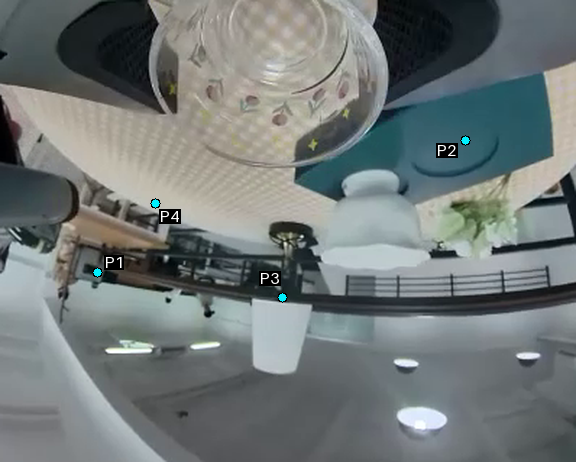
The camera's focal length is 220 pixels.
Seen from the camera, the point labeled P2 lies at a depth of 14.6 cm.
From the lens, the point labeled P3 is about 56.2 cm away.
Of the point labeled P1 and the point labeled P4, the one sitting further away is the point labeled P1.
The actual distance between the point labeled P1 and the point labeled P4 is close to 294.7 cm.
